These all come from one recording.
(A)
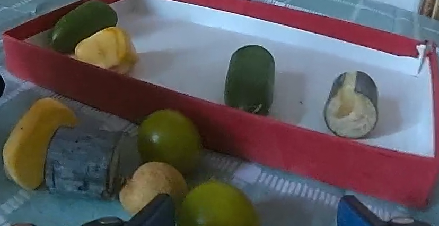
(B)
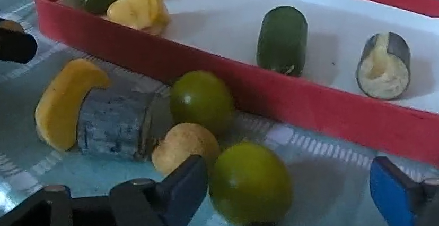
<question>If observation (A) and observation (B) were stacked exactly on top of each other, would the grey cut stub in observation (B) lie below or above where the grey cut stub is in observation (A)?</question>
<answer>above</answer>
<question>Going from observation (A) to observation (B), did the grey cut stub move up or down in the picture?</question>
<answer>up</answer>
